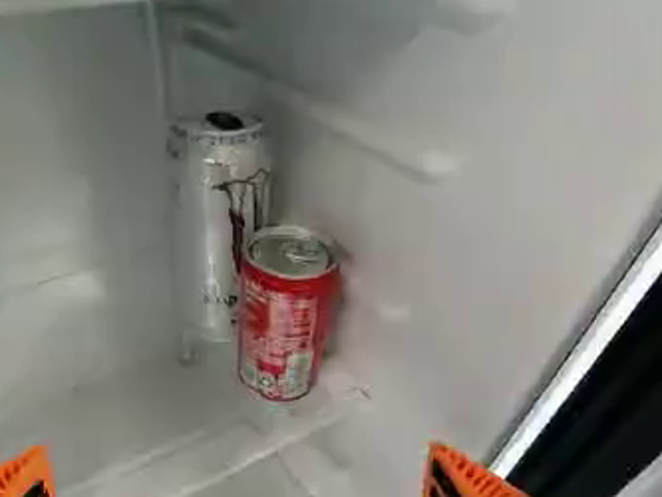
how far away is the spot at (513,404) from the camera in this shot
24.4 cm

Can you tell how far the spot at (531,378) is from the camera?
23.5 cm

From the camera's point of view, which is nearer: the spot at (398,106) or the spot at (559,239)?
the spot at (559,239)

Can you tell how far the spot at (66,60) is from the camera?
35.2 cm

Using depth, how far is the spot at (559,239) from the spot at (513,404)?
8.5 cm

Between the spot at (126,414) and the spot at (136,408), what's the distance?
1.2 cm

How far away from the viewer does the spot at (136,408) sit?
45.6 cm

